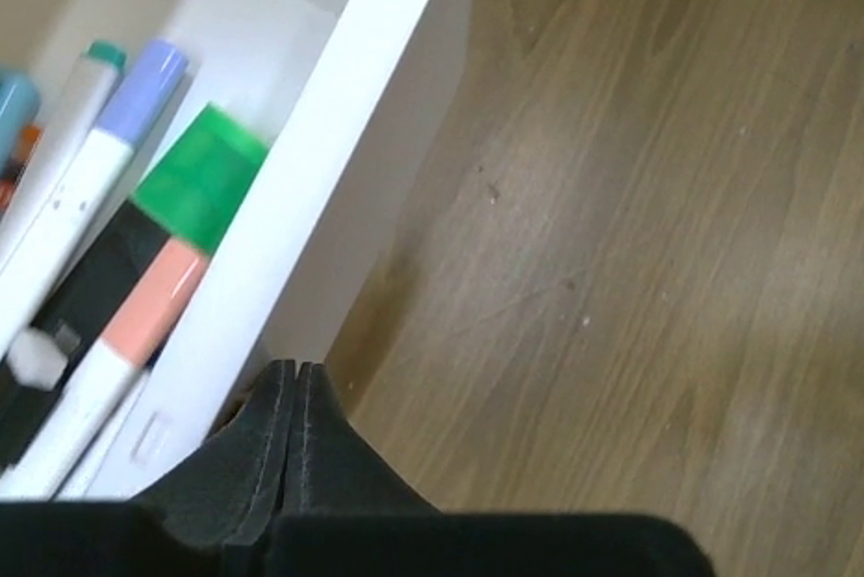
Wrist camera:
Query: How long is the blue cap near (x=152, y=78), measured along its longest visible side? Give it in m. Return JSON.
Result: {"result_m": 0.03}
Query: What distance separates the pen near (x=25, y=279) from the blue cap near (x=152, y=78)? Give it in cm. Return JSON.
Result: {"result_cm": 6}
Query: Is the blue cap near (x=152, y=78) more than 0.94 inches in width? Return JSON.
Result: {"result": false}
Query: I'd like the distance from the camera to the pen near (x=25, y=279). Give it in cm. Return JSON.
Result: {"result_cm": 18}
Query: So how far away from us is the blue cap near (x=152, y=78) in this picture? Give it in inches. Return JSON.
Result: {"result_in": 8}
